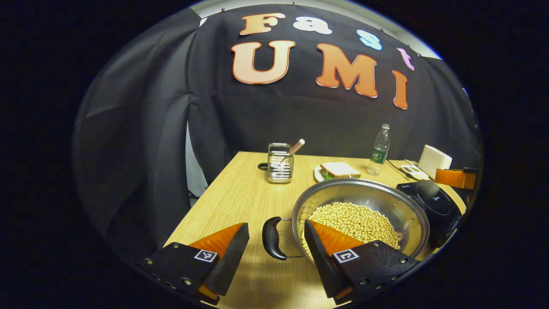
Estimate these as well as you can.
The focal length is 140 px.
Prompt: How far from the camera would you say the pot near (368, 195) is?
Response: 252 mm

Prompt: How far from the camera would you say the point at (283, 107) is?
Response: 601 mm

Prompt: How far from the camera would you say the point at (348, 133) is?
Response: 629 mm

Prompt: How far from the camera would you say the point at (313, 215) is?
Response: 234 mm

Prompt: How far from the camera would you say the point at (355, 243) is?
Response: 77 mm

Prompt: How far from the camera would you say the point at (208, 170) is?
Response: 716 mm

